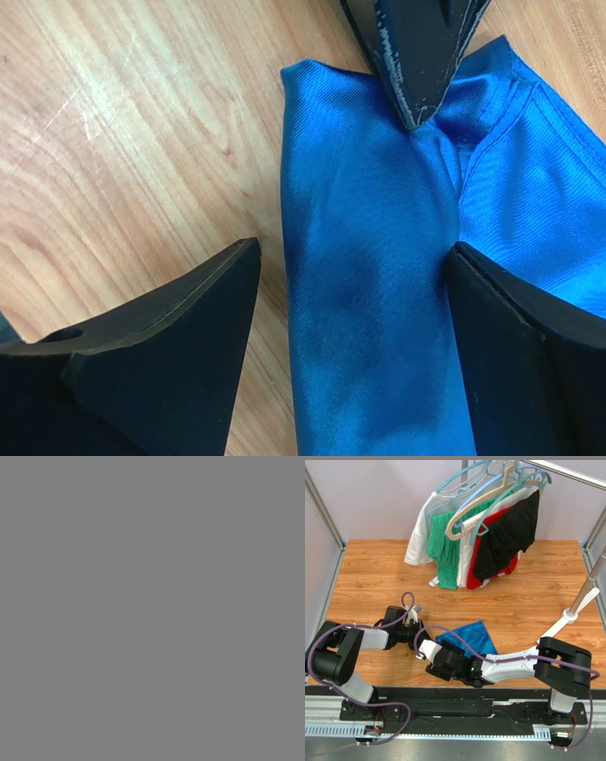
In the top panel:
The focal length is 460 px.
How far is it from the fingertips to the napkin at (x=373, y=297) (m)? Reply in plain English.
Straight-line range from the fingertips to the napkin at (x=373, y=297): 0.017 meters.

